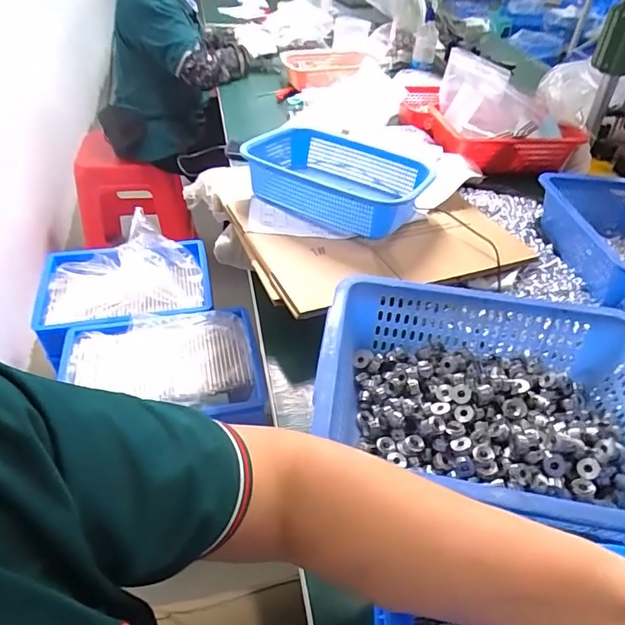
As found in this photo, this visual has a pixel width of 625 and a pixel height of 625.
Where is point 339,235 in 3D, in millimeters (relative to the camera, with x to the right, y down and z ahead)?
(43, -120, 757)

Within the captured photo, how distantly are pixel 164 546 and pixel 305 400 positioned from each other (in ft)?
1.15

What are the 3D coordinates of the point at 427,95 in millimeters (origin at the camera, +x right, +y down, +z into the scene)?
(315, -595, 1331)

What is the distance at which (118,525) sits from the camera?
233 mm

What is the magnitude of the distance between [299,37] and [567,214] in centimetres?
138.3

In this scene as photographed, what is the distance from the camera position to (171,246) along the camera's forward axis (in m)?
1.38

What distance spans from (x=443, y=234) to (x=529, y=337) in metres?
0.26

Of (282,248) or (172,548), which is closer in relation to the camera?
(172,548)

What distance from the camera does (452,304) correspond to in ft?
1.94

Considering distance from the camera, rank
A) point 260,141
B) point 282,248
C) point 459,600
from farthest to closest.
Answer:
point 260,141 → point 282,248 → point 459,600

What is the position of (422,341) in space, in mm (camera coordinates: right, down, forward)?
(140, 38, 619)

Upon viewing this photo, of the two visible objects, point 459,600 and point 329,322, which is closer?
point 459,600

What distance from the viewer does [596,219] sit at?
0.91 m

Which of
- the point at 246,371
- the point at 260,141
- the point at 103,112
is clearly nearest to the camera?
the point at 260,141

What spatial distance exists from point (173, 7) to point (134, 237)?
2.691 feet

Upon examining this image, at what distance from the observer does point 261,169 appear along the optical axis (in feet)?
2.57

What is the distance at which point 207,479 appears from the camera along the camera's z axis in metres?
0.27

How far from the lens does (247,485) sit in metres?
0.31

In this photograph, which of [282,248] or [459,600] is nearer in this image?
[459,600]

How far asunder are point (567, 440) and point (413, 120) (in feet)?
3.02

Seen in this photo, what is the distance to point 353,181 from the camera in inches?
33.99

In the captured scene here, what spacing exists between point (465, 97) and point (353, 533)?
1009mm

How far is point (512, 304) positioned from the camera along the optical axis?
57.7cm
